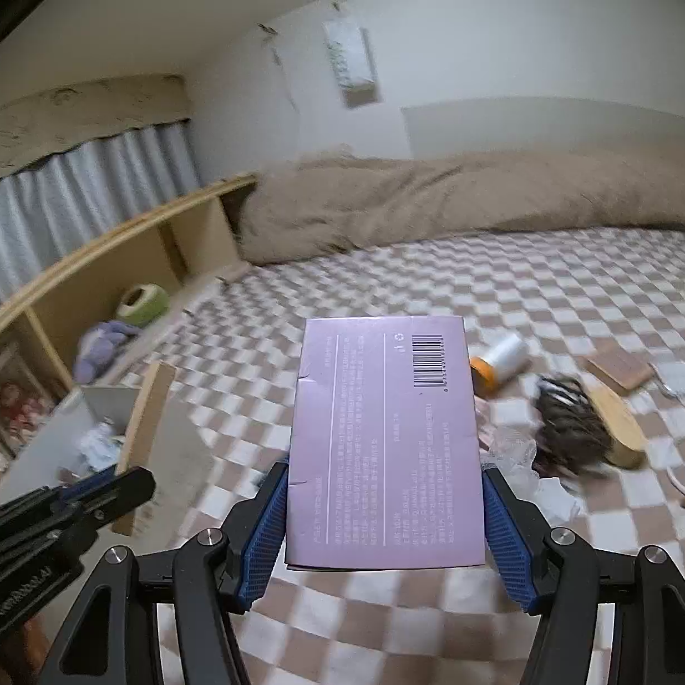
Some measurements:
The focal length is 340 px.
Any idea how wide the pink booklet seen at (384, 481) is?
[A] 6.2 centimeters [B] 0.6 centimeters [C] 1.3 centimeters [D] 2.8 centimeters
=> [A]
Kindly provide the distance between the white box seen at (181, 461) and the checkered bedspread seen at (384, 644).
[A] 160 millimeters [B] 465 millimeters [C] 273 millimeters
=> [C]
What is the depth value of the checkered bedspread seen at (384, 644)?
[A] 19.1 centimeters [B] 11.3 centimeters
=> [A]
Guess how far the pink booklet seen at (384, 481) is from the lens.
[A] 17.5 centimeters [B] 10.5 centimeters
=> [B]
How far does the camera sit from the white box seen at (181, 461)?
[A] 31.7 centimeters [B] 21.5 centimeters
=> [A]
